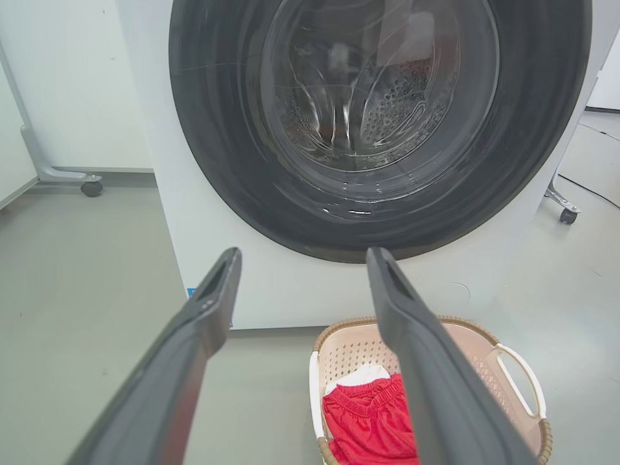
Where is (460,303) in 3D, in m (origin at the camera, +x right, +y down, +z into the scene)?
(0.304, 0.144, 0.626)

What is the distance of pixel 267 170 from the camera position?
432 mm

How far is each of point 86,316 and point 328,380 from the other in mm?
538

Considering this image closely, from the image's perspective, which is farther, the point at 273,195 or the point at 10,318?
the point at 10,318

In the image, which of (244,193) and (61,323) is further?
(61,323)

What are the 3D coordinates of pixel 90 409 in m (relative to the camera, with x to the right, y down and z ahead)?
(-0.368, 0.295, 0.488)

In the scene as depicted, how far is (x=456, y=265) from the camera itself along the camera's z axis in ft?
1.858

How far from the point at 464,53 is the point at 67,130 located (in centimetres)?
128.1

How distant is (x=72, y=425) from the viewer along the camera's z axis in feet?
1.521

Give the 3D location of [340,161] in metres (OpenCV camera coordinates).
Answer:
(0.045, -0.105, 0.477)

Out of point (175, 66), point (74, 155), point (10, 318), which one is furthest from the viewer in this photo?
point (74, 155)

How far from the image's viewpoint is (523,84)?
1.307 feet

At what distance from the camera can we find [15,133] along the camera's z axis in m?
0.966

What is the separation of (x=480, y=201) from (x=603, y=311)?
684 millimetres

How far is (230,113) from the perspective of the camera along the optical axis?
384mm

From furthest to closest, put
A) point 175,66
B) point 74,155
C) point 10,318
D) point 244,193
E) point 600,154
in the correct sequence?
point 600,154, point 74,155, point 10,318, point 244,193, point 175,66

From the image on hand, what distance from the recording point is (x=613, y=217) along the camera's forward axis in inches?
51.08

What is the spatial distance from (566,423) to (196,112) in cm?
79.7

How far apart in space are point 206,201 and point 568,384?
2.572 feet

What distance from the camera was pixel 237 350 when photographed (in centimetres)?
61.5

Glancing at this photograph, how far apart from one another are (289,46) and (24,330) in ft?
2.431

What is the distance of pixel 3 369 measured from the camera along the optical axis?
0.527 meters

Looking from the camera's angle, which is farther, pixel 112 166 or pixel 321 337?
pixel 112 166
